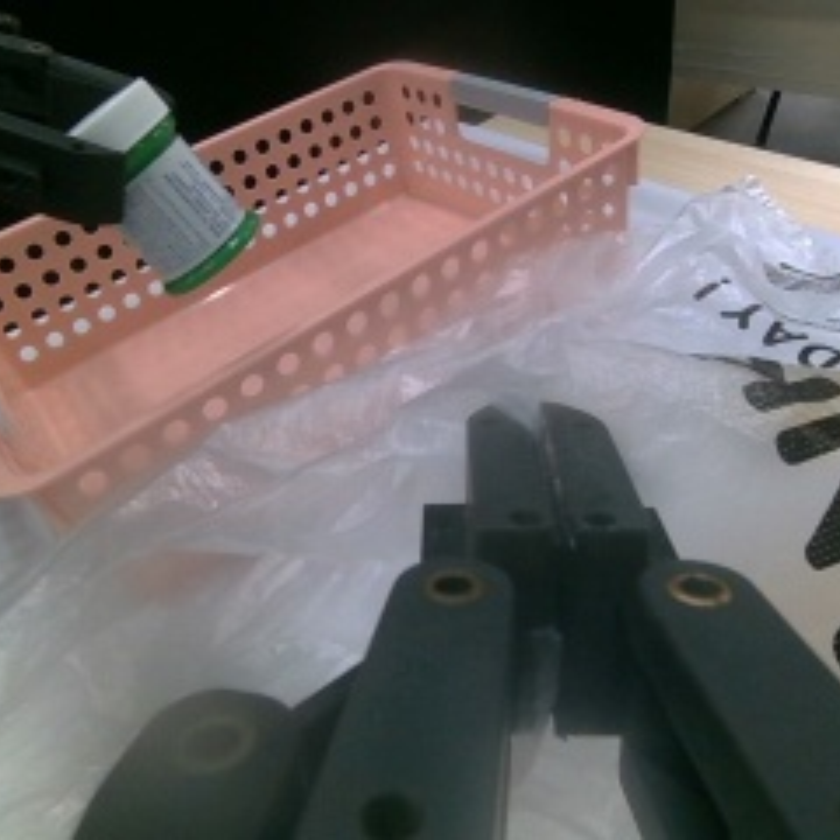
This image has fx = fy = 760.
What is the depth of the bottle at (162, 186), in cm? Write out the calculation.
Actual size ≈ 2.8 cm
Edge pixels: (123, 217), (197, 159)
Apparent size = √((197 - 123)² + (217 - 159)²) = 94 px
Depth = focal length × actual size / apparent size = 760 × 2.8 / 94 = 22.6 cm
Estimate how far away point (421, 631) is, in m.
0.066
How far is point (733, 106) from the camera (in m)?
2.087
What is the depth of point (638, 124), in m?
0.330
